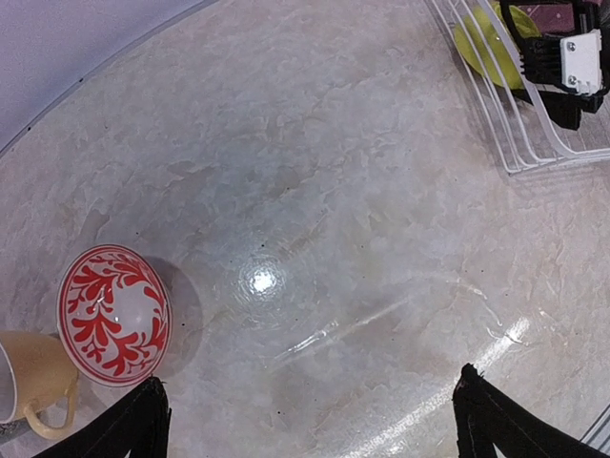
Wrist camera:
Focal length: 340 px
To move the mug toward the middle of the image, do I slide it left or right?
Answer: right
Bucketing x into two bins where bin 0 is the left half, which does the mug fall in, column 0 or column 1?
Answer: column 0
